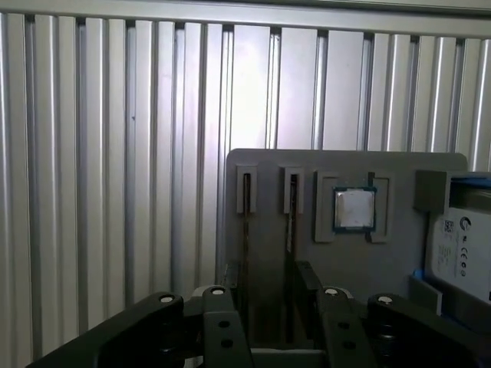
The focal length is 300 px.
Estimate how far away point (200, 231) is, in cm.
26.1
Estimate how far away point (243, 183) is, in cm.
23.0
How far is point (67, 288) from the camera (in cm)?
26.1
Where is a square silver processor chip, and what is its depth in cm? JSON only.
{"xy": [355, 203], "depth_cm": 24.2}
